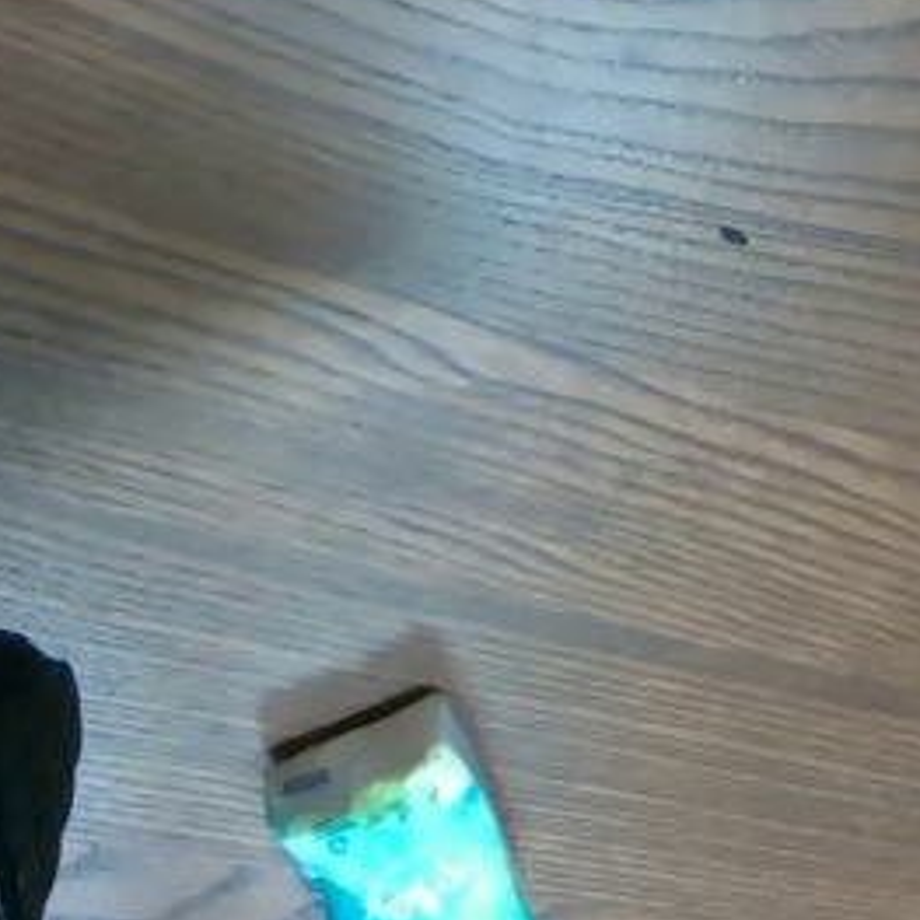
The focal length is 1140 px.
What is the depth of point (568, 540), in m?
0.310
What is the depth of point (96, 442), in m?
0.268
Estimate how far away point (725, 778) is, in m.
0.344
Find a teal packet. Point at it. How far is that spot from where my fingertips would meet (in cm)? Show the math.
Where the fingertips would meet: at (584, 703), depth ≈ 9.5 cm
Teal packet: at (376, 799), depth ≈ 27.9 cm
Ahead = object depth − fingertip depth = 27.9 − 9.5 = 18.4 cm
Right of the fingertips ≈ -5.3 cm
Down from the fingertips ≈ 8.9 cm
Total distance = √(ahead² + right² + down²) = √(18.4² + (-5.3)² + 8.9²) = 21.1 cm
